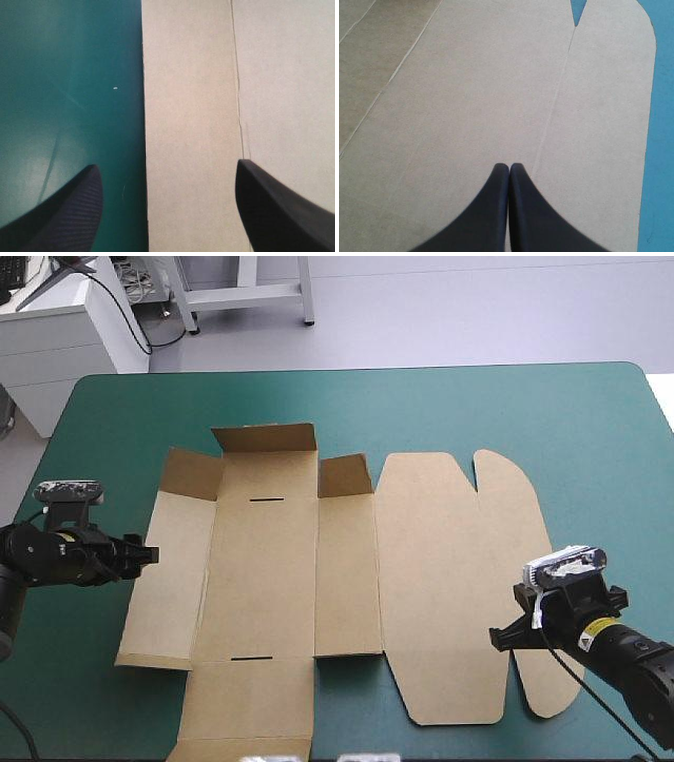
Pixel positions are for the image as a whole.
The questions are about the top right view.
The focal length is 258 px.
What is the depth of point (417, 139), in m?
0.268
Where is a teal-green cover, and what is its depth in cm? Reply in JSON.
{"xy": [659, 158], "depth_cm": 25.7}
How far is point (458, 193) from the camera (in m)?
0.243
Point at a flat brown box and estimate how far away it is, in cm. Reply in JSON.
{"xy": [460, 94], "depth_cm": 29.2}
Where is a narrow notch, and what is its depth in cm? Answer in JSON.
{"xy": [578, 11], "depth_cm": 35.1}
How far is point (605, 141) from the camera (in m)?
0.266
